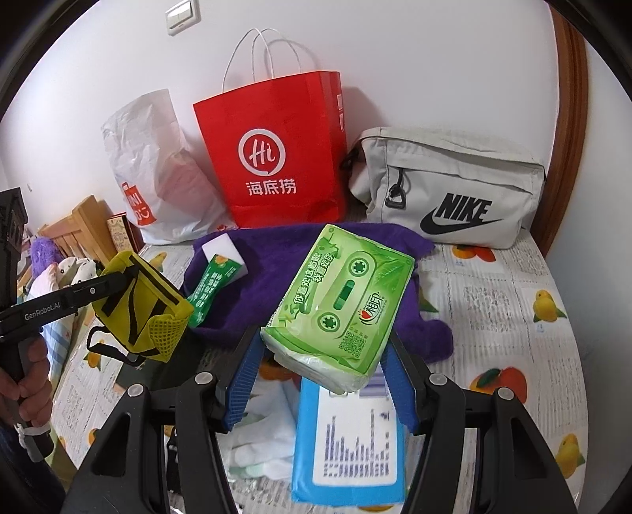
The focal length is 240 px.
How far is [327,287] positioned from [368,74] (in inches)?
16.78

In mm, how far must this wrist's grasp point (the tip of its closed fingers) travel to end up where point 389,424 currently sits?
106

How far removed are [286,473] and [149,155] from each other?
0.502m

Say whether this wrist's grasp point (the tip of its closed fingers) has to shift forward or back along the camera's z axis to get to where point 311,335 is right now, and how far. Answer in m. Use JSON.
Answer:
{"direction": "back", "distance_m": 0.023}

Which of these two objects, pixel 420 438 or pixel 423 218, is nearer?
pixel 420 438

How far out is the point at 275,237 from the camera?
1.333 feet

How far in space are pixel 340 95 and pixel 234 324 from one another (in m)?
0.399

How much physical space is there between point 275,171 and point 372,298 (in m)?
0.331

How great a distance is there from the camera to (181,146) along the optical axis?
1.240ft

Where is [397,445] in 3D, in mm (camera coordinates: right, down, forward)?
(60, 137, 146)

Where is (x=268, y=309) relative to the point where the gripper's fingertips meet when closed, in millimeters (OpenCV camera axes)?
(-74, 19, 194)

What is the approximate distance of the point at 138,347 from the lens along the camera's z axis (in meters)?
0.159

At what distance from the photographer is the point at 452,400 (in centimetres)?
6.2

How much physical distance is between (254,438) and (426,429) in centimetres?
22.0

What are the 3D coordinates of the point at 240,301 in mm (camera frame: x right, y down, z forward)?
(-118, 48, 340)

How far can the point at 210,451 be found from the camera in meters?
0.044

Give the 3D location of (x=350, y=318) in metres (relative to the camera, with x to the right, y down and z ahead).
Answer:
(0.013, 0.022, 0.108)

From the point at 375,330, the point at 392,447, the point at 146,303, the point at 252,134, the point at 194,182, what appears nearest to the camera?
the point at 375,330

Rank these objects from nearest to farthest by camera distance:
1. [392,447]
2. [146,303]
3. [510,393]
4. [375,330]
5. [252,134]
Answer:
[510,393] < [375,330] < [392,447] < [146,303] < [252,134]

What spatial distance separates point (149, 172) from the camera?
0.329m

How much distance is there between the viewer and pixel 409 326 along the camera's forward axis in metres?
0.242

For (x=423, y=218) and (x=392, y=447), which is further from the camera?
(x=423, y=218)

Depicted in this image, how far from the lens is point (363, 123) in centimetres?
40.1

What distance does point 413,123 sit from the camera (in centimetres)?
37.9

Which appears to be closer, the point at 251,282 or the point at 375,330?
the point at 375,330

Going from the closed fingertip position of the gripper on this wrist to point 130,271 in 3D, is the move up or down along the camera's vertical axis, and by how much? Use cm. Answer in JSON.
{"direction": "up", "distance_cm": 3.4}

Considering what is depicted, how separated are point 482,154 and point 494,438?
1.245 feet
